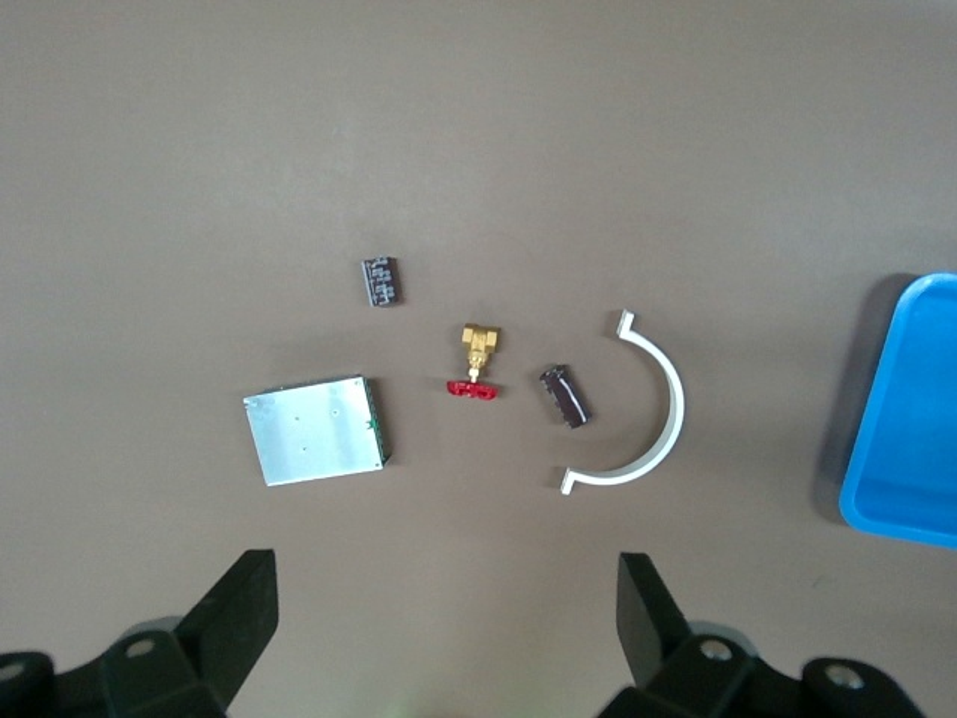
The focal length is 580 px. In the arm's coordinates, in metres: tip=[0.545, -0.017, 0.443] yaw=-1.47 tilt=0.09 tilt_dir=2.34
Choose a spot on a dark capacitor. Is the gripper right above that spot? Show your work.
Dark capacitor: pixel (562, 397)
Spot straight below the gripper: (504, 363)
Offset right in the image ≈ 0.060 m
Offset up in the image ≈ -0.031 m
Image right, in the arm's axes = (cos(yaw), sin(yaw)) = (cos(-1.47), sin(-1.47)) = (0.101, -0.995)
Image up, in the arm's axes = (-sin(yaw), cos(yaw)) = (0.995, 0.101)
Move = offset right × image right + offset up × image up = 0.060 × (0.101, -0.995) + (-0.031) × (0.995, 0.101) = (-0.025, -0.063) m
New position = tip + move = (0.545, -0.017) + (-0.025, -0.063) = (0.520, -0.080) m
Distance to move = √((-0.025)² + (-0.063)²) = 0.068 m
Lined up (within 0.02 m)? 0.068 ≥ 0.02, so no
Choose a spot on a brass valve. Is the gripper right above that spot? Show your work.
Brass valve: pixel (477, 359)
Spot straight below the gripper: (504, 363)
Offset right in the image ≈ -0.025 m
Offset up in the image ≈ 0.008 m
Image right, in the arm's axes = (cos(yaw), sin(yaw)) = (cos(-1.47), sin(-1.47)) = (0.101, -0.995)
Image up, in the arm's axes = (-sin(yaw), cos(yaw)) = (0.995, 0.101)
Move = offset right × image right + offset up × image up = -0.025 × (0.101, -0.995) + 0.008 × (0.995, 0.101) = (0.005, 0.026) m
New position = tip + move = (0.545, -0.017) + (0.005, 0.026) = (0.550, 0.009) m
Distance to move = √(0.005² + 0.026²) = 0.026 m
Lined up (within 0.02 m)? 0.026 ≥ 0.02, so no
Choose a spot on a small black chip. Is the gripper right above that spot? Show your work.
Small black chip: pixel (383, 280)
Spot straight below the gripper: (504, 363)
Offset right in the image ≈ -0.118 m
Offset up in the image ≈ 0.087 m
Image right, in the arm's axes = (cos(yaw), sin(yaw)) = (cos(-1.47), sin(-1.47)) = (0.101, -0.995)
Image up, in the arm's axes = (-sin(yaw), cos(yaw)) = (0.995, 0.101)
Move = offset right × image right + offset up × image up = -0.118 × (0.101, -0.995) + 0.087 × (0.995, 0.101) = (0.075, 0.126) m
New position = tip + move = (0.545, -0.017) + (0.075, 0.126) = (0.620, 0.109) m
Distance to move = √(0.075² + 0.126²) = 0.147 m
Lined up (within 0.02 m)? 0.147 ≥ 0.02, so no
